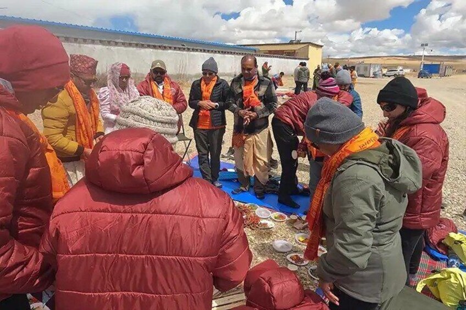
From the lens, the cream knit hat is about 5.0 ft away.
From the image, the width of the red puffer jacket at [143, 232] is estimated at 2.0 ft.
